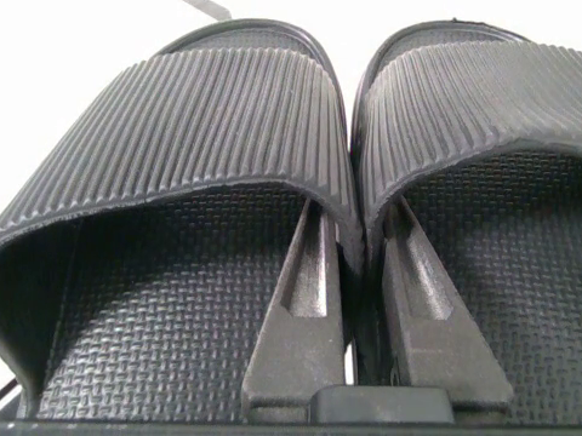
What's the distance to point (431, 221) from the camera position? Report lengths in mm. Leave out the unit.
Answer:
109
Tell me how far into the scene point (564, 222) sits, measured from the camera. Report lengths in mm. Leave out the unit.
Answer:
106
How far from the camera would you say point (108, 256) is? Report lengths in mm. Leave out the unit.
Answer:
106
